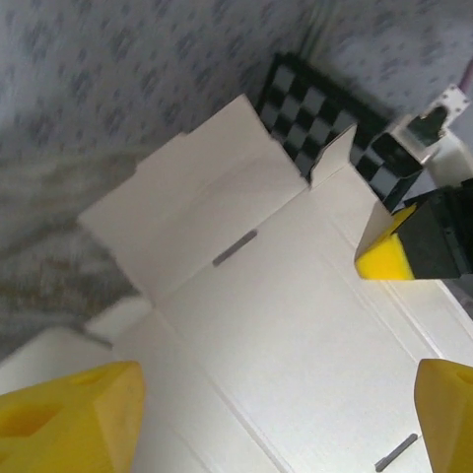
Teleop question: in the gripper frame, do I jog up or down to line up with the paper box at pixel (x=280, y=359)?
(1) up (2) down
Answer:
2
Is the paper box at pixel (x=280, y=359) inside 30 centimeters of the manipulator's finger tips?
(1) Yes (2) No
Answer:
1
